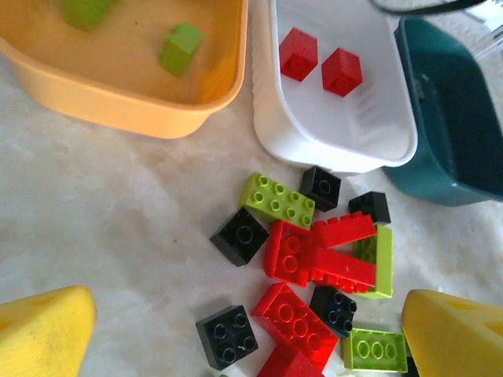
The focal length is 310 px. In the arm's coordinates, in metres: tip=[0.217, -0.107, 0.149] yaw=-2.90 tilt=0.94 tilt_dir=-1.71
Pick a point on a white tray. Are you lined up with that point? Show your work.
White tray: pixel (360, 133)
Spot straight below the gripper: (154, 311)
Offset right in the picture ≈ 0.207 m
Offset up in the picture ≈ 0.196 m
Picture right, in the arm's axes = (cos(yaw), sin(yaw)) = (cos(-2.90), sin(-2.90)) = (-0.971, -0.239)
Picture up, in the arm's axes = (-sin(yaw), cos(yaw)) = (0.239, -0.971)
Move = offset right × picture right + offset up × picture up = 0.207 × (-0.971, -0.239) + 0.196 × (0.239, -0.971) = (-0.154, -0.240) m
New position = tip + move = (0.217, -0.107) + (-0.154, -0.240) = (0.063, -0.347) m
Length of the move = √((-0.154)² + (-0.240)²) = 0.285 m
Lined up (within 0.02 m)? 0.285 ≥ 0.02, so no
